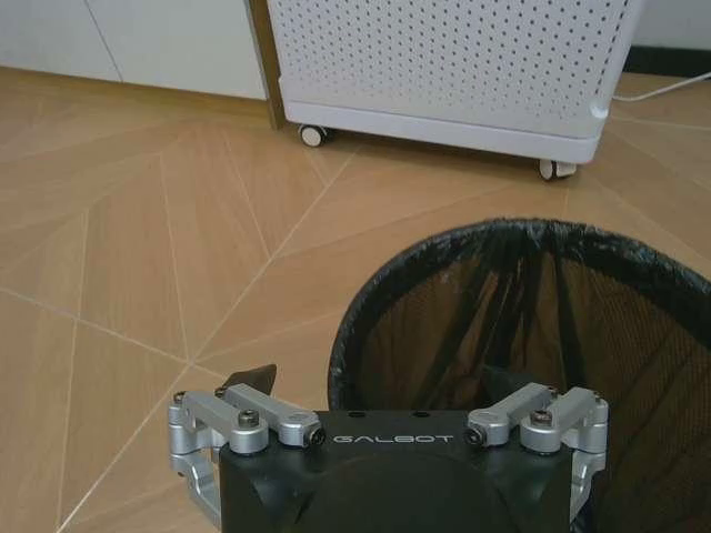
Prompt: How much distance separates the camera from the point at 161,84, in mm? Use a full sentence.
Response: The distance from the camera to the point at 161,84 is 985 millimeters.

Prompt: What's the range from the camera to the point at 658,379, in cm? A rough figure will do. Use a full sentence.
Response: The estimated depth of the point at 658,379 from the camera is 29 centimeters.

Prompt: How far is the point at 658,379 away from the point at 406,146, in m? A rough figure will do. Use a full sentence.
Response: The straight-line distance between the point at 658,379 and the point at 406,146 is 0.69 meters.

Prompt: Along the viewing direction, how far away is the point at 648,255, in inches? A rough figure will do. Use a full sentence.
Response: The distance from the camera to the point at 648,255 is 11 inches.

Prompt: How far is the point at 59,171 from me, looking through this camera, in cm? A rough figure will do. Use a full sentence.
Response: Measured from the camera, the point at 59,171 is 91 centimeters away.

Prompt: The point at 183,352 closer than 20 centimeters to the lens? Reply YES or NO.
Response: NO.

